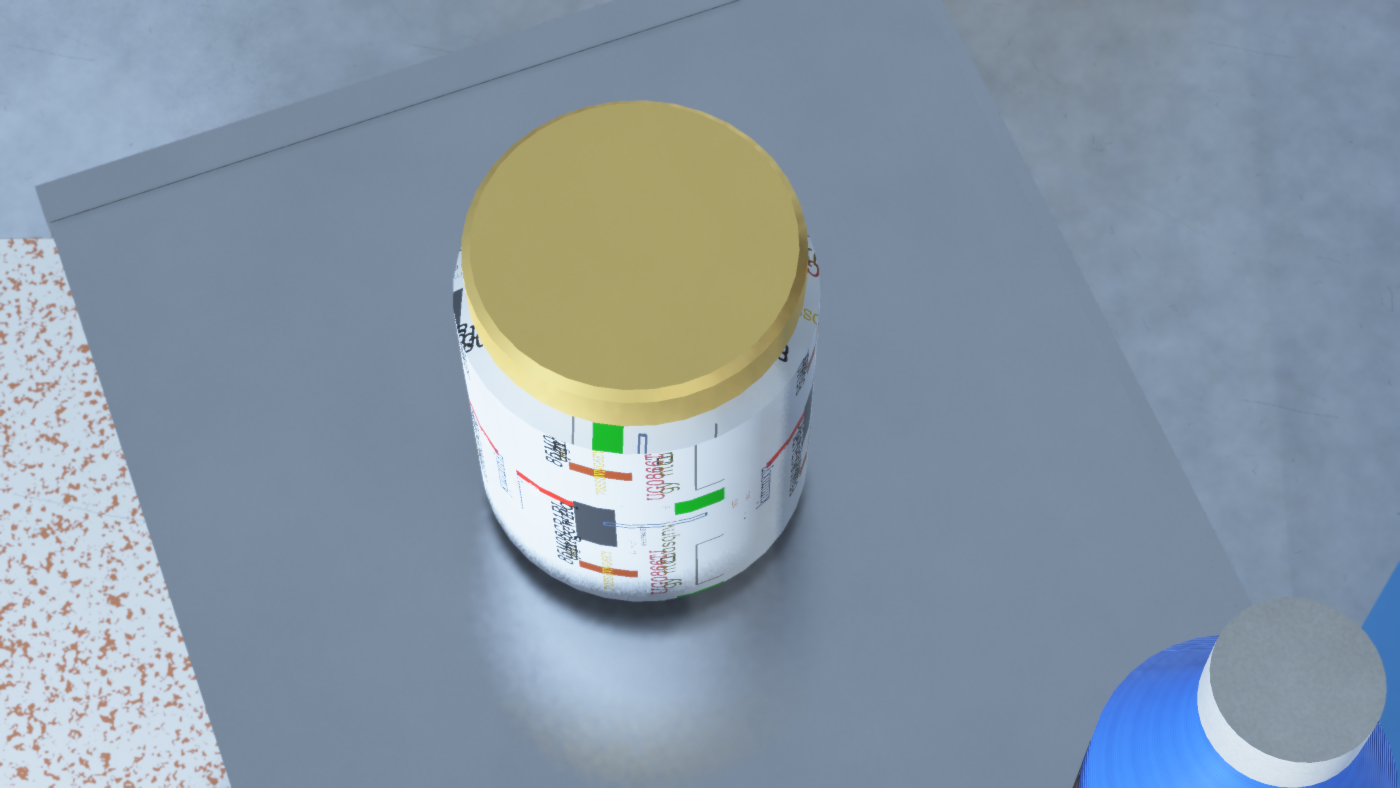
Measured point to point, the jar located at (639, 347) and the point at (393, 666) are 127 millimeters apart.
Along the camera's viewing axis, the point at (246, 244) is 702 millimeters out.
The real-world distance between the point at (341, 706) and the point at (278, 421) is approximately 78 millimeters.
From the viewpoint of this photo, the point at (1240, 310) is 2420 millimeters away.
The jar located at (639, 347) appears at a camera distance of 567 millimeters.
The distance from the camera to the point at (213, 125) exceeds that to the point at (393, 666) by 1858 millimeters.
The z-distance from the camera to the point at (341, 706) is 646 millimeters.
